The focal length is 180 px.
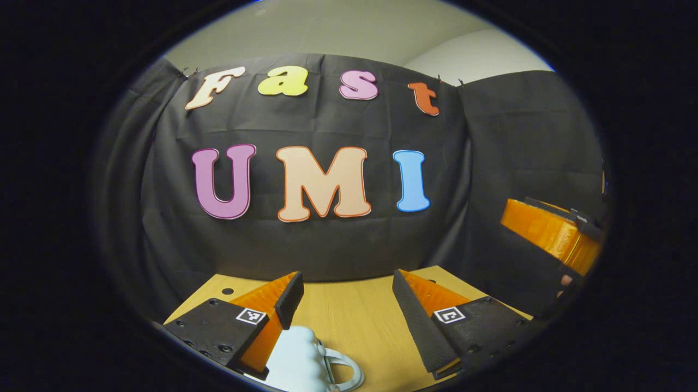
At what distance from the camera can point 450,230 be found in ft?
2.44

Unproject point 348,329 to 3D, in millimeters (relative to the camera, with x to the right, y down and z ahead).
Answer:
(2, 417, 361)

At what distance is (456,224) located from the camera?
2.438ft

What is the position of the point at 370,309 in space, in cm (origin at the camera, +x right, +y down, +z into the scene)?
(7.3, 40.5, 45.8)

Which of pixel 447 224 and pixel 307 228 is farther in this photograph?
pixel 447 224

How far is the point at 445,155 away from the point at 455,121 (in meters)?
0.27

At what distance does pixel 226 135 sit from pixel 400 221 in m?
0.78

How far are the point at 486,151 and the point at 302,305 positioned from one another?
3.675 ft

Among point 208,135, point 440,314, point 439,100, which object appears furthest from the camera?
point 439,100

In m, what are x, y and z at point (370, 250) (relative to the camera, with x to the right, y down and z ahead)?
(0.089, 0.225, 0.652)

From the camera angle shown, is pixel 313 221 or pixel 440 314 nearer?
pixel 440 314

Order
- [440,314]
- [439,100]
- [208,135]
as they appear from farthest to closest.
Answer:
1. [439,100]
2. [208,135]
3. [440,314]

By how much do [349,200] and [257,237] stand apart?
1.218ft

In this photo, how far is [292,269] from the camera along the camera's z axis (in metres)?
0.60

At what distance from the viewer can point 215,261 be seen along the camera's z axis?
20.89 inches

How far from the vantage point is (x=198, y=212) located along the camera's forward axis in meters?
0.49

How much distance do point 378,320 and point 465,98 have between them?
128.0cm

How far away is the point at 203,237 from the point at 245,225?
8.98 inches

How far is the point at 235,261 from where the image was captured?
1.808ft

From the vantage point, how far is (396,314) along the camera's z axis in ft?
1.37

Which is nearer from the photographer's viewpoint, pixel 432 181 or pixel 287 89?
pixel 287 89

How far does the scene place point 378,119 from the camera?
2.101ft

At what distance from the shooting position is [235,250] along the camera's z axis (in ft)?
1.79
